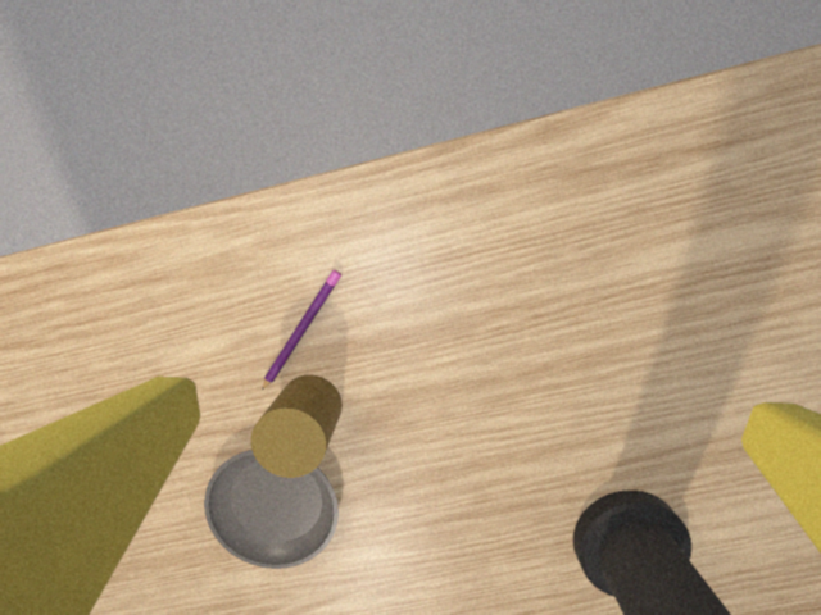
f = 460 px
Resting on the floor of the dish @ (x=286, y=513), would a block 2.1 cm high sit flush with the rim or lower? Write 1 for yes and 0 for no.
0
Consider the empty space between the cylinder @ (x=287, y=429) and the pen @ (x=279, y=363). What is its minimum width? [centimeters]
~0.9 cm
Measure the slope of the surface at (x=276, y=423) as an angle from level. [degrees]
~0 deg
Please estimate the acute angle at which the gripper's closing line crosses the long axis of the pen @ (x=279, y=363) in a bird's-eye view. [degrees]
~58 deg
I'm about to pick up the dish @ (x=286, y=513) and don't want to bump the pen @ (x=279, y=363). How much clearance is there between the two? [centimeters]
~4.5 cm
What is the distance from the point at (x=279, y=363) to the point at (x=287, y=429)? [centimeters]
~6.7 cm
